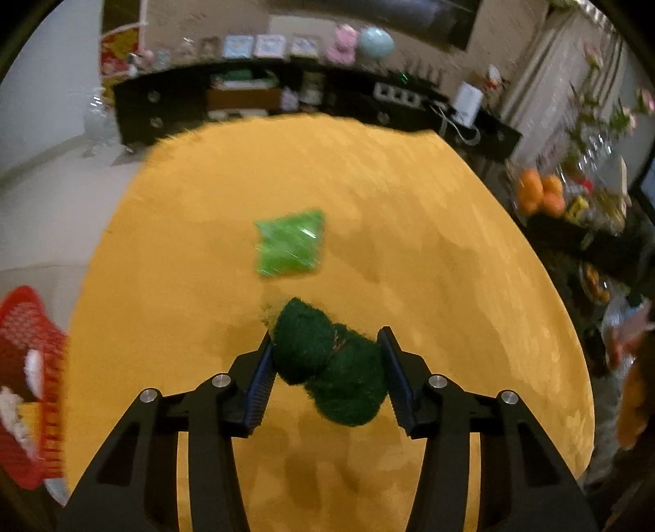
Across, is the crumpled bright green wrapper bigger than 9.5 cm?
No

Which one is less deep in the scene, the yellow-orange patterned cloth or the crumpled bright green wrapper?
The crumpled bright green wrapper

